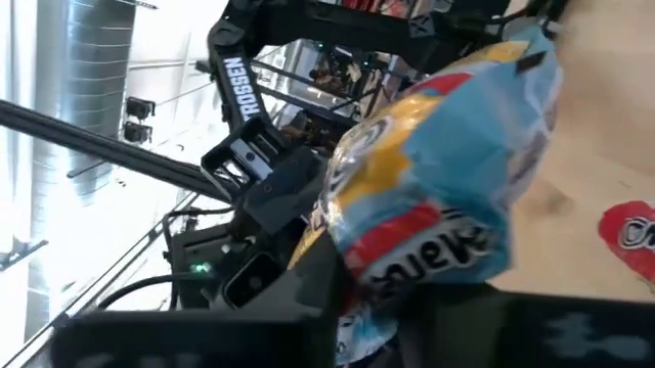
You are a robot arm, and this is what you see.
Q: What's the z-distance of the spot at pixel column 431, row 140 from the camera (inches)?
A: 2.7in
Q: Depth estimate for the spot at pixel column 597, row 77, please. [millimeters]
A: 348mm
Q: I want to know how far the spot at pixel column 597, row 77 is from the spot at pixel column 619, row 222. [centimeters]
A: 27.8cm
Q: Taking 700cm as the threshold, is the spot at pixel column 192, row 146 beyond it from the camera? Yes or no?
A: no
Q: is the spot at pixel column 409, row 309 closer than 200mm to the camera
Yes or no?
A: yes
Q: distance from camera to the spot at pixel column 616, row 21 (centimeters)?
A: 34.7cm
